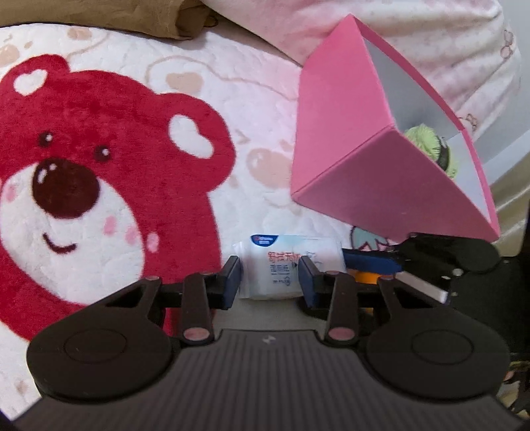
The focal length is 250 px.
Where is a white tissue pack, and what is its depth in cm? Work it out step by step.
Location: (287, 265)
Endpoints: (288, 235), (291, 298)
Size in the image = sqrt((291 - 288)**2 + (298 - 235)**2) = 63 px
Real size ~ 3.9 cm
Depth = focal length * real size / size in the image = 250 * 3.9 / 63 = 15.5 cm
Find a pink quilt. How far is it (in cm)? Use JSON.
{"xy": [413, 36], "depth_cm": 21.7}
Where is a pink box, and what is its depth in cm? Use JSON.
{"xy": [382, 186], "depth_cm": 17.4}
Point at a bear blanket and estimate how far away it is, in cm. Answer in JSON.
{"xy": [98, 172], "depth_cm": 13.6}
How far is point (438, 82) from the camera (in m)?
0.273
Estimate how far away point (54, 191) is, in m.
0.112
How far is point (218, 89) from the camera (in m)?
0.211
